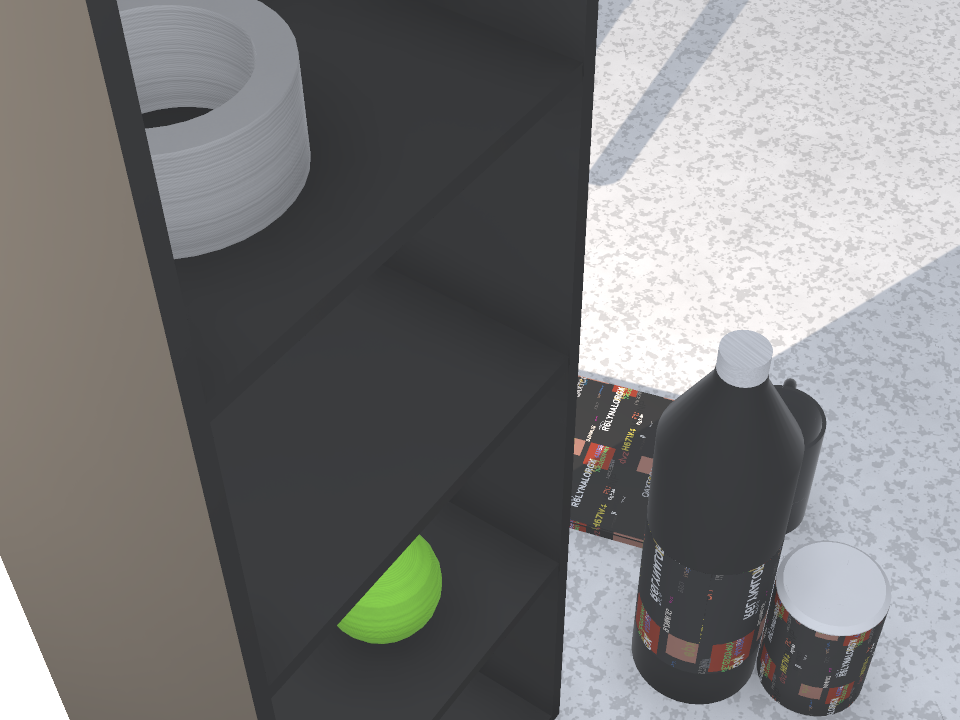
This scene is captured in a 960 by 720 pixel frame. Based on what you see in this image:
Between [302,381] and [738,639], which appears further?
[738,639]

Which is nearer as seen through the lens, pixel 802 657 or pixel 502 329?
pixel 502 329

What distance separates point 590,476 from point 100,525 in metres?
0.609

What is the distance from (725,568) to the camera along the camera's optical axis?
90.4 cm

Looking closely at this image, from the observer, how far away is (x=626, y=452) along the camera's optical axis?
3.822ft

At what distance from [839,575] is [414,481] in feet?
1.271

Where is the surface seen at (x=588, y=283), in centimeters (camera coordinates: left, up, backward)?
(-9.6, 6.8, -131.0)

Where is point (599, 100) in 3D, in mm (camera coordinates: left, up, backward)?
(-121, 262, -1492)

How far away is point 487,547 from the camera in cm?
88.5

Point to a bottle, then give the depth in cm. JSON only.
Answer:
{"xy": [715, 526], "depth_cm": 87.5}

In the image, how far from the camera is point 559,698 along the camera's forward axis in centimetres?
100.2

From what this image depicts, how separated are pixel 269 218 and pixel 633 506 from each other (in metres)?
0.636

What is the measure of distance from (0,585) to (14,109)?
75.1 cm

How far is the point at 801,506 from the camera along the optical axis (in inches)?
43.50

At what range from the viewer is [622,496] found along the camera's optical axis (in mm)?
1135

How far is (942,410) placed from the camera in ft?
3.949

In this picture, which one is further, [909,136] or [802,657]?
[909,136]

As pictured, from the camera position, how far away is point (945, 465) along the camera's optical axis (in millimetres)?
1164
